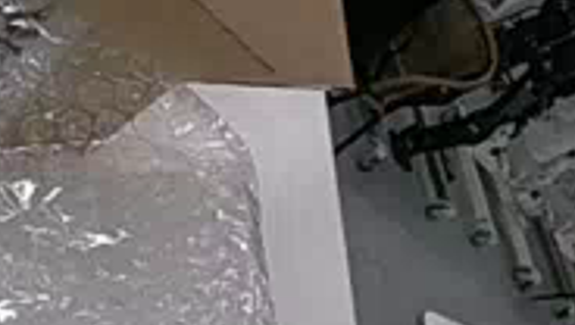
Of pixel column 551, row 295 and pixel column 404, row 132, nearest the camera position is pixel column 404, row 132.
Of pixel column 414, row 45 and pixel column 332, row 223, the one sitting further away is pixel column 414, row 45.
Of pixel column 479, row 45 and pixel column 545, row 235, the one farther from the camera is pixel column 545, row 235.
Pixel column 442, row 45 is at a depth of 2.32 m.
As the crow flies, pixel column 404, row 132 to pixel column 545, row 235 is 2.18 m.
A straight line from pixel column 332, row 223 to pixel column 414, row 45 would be 1.84 m long.
